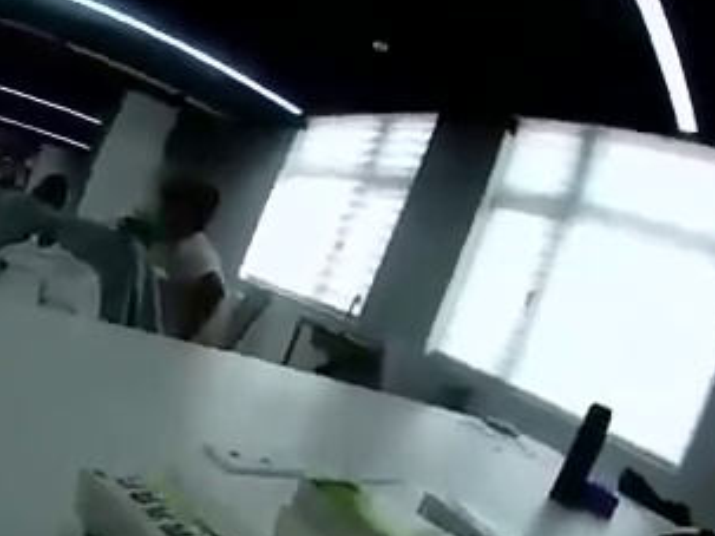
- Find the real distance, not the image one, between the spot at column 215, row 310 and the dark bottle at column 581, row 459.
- 1302 mm
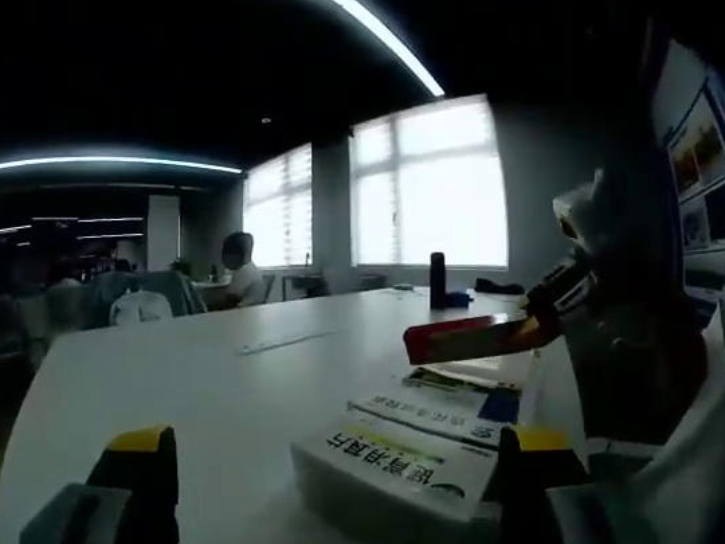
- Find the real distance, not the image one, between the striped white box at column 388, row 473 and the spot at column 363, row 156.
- 3435 mm
